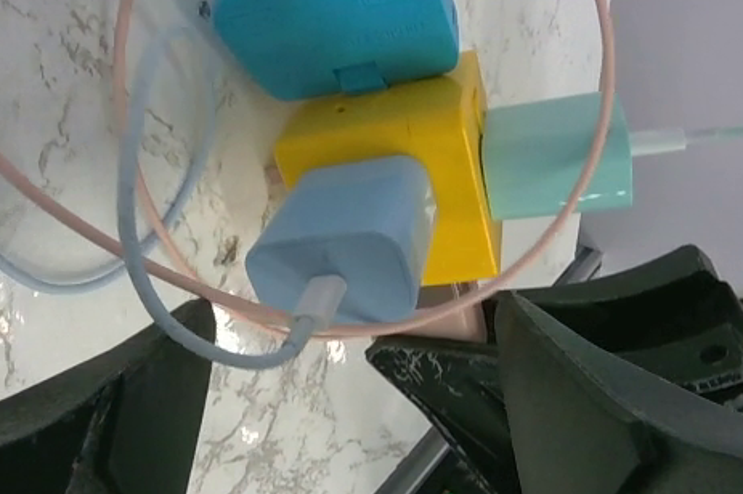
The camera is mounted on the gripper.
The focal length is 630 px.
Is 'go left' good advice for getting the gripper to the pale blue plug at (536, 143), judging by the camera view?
no
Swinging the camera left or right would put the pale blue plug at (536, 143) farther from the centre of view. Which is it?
left
